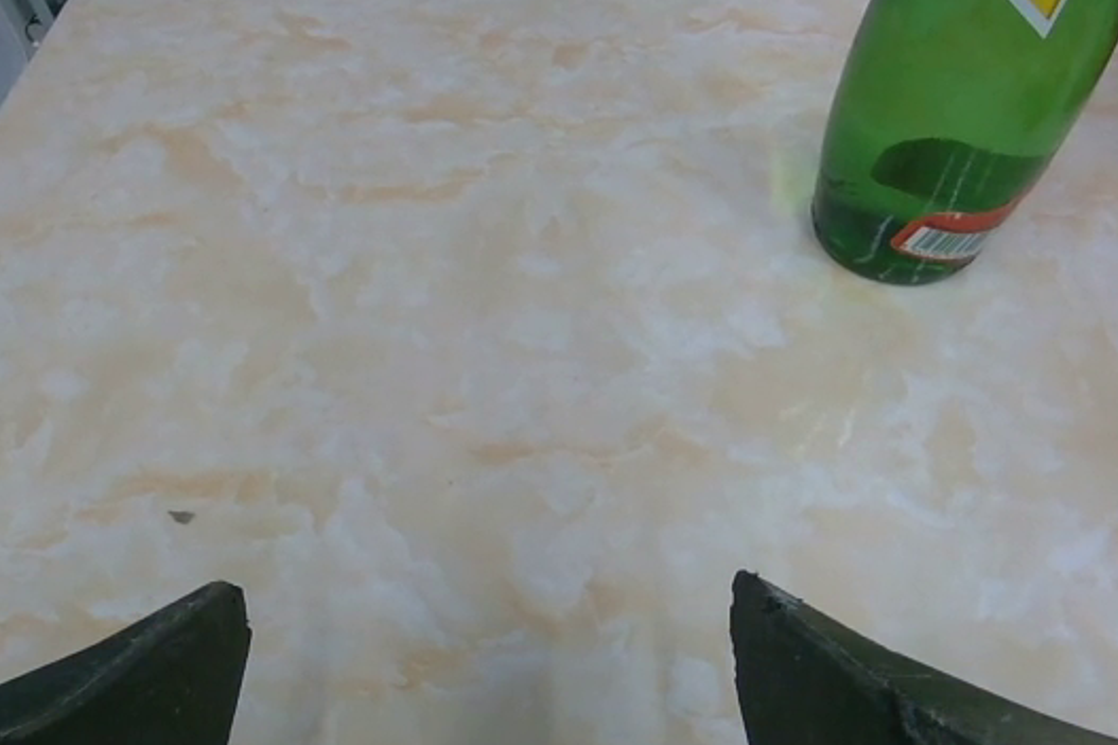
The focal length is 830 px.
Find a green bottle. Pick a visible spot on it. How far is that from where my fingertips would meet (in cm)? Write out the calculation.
Where the fingertips would meet: at (482, 600), depth ≈ 14.9 cm
Green bottle: at (968, 79), depth ≈ 22.3 cm
Forward = object depth - fingertip depth = 22.3 - 14.9 = 7.4 cm
Right of the fingertips ≈ 13.3 cm
Down from the fingertips ≈ -13.2 cm
Straight-line distance = sqrt(forward^2 + right^2 + down^2) = sqrt(7.4^2 + 13.3^2 + (-13.2)^2) = 20.1 cm
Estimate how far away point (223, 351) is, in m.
0.294
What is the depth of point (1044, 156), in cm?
24.3
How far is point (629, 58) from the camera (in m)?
0.371
